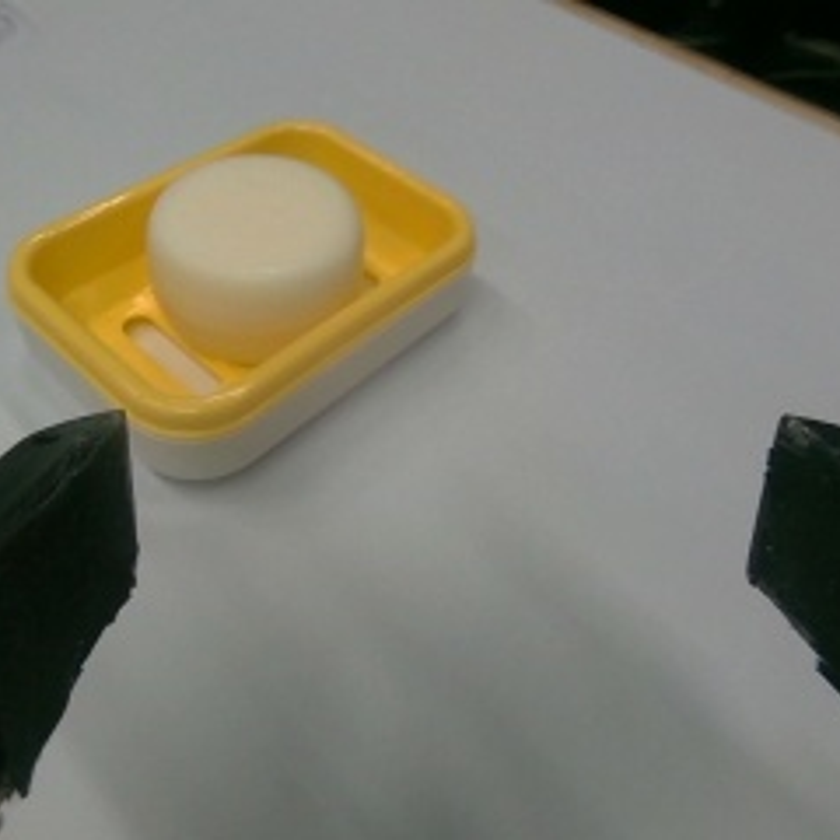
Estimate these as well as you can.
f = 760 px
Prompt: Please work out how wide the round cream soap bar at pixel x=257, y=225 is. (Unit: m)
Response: about 0.065m

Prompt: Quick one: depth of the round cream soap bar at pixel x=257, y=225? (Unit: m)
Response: about 0.219m

